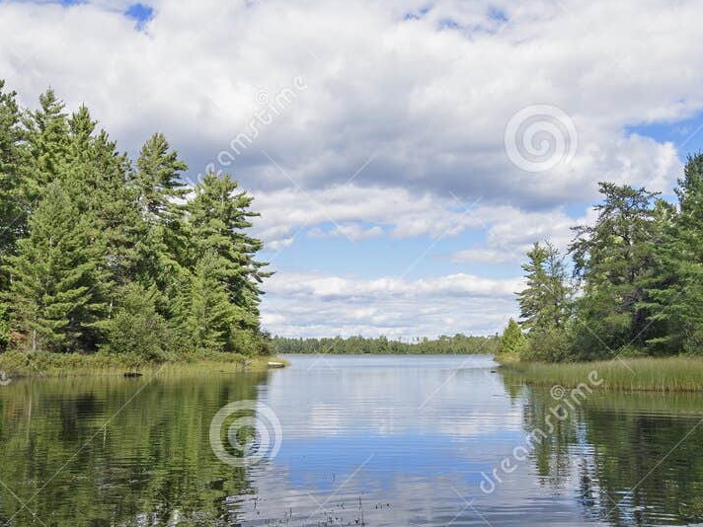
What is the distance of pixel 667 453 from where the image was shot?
1893cm

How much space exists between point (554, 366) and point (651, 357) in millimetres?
11278

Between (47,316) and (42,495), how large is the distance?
48953mm

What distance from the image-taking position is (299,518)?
12.8 meters

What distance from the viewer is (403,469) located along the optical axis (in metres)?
17.8

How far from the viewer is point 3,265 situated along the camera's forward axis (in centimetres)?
6044

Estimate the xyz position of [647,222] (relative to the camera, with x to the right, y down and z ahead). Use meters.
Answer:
(27.66, -3.74, 68.68)

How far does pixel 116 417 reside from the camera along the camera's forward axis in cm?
2809

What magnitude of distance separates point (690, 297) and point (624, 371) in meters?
14.1

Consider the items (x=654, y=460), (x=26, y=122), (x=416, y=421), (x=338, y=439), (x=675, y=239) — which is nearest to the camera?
(x=654, y=460)

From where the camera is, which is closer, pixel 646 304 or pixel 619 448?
pixel 619 448

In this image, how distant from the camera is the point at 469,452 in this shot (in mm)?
20486

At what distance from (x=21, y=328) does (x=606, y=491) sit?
191 ft

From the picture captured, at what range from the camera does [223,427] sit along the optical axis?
2627 centimetres

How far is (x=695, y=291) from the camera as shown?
2082 inches

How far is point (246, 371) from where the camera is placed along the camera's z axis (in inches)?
3030

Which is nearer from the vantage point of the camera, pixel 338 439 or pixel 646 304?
pixel 338 439

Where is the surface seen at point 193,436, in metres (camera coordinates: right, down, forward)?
(-4.90, 5.45, 23.44)

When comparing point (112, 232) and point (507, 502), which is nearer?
point (507, 502)

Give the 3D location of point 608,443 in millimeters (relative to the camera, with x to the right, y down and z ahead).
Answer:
(7560, 5291, 21257)

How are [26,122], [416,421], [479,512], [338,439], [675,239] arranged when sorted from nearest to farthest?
[479,512] → [338,439] → [416,421] → [675,239] → [26,122]

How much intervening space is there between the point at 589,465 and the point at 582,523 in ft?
19.8

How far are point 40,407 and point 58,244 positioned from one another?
29734mm
